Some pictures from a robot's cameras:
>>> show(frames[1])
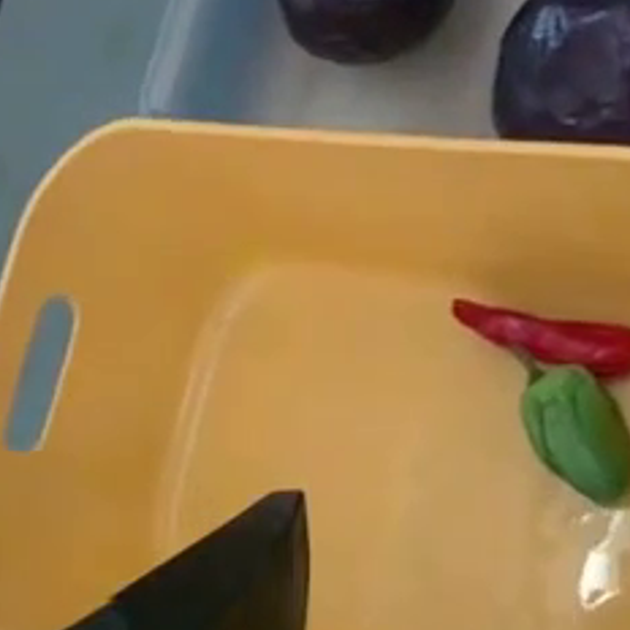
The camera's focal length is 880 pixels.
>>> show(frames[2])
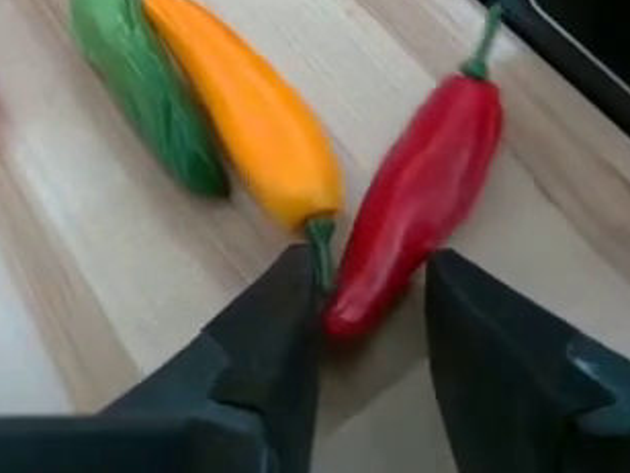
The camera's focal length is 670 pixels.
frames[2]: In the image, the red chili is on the right.
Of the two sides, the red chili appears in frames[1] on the right.
